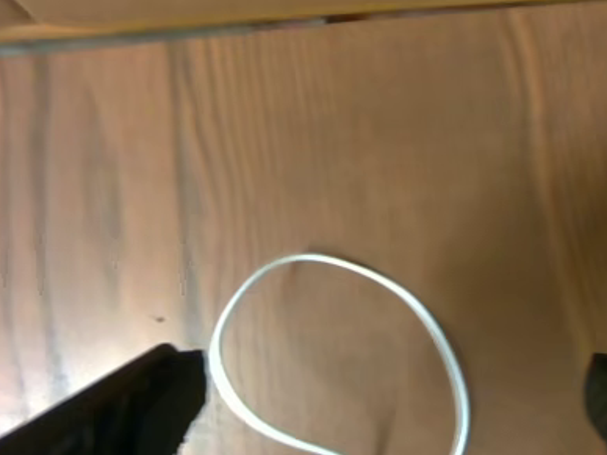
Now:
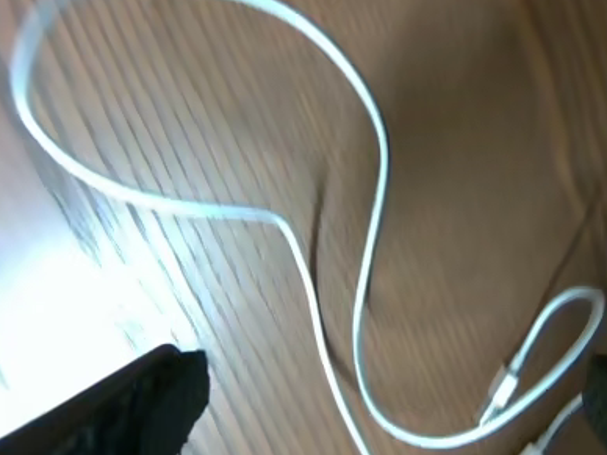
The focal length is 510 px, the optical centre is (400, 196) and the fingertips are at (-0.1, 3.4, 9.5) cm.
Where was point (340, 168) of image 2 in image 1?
[405, 425]
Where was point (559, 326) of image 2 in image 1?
out of view
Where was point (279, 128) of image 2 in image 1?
[363, 386]
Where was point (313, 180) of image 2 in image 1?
[377, 432]
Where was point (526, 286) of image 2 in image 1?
out of view
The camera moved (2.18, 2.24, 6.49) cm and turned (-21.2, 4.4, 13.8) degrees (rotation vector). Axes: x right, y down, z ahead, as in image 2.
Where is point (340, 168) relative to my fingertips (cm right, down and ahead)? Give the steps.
Match in image 1: (405, 425)
Lens distortion: small
Corrected for the turn = (405, 425) rotated by (21.2, -4.4, -13.8) degrees = (395, 222)
Parallax in x = 395 − 340 = 55 px
Pixels from centre = 395 − 400 = -5 px
Depth = (focal length × move right − pixels from centre × move ahead) / parallax = (510 × 2.18 − (-5) × 6.49) / 55 = (1111.8 − (-32.45)) / 55 = 1144.25 / 55 = 20.8 cm
Right of the camera = (x − centre x) × depth / focal length = (340 − 400) × 20.8 / 510 = -2.4 cm
Down from the camera = (y − centre y) × depth / focal length = (168 − 196) × 20.8 / 510 = -1.1 cm
From the fingertips = (right, down, depth) − fingertips = (-2.4, -1.1, 20.8) − (-0.1, 3.4, 9.5) = (-2.3, -4.5, 11.3) cm
Between the fingers? no
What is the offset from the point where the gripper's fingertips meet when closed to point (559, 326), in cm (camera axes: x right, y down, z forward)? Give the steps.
Match in image 1: out of view, so can't triangulate
Depth by eye ≈ 23.6 cm
Right of the camera = (x − centre x) × depth / focal length = (559 − 400) × 23.6 / 510 = 7.4 cm
Down from the camera = (y − centre y) × depth / focal length = (326 − 196) × 23.6 / 510 = 6.0 cm
From the fingertips = (right, down, depth) − fingertips = (7.4, 6.0, 23.6) − (-0.1, 3.4, 9.5) = (7.5, 2.6, 14.1) cm
Between the fingers? no
